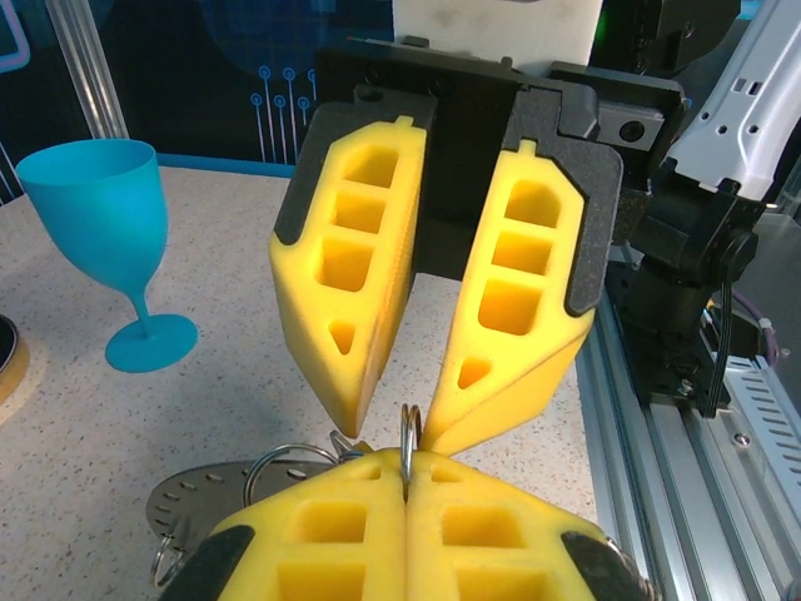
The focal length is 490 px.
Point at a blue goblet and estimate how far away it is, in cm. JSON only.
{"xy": [95, 193], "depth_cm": 30.1}
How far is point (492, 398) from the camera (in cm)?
8.5
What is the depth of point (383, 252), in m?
0.10
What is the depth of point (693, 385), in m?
0.39
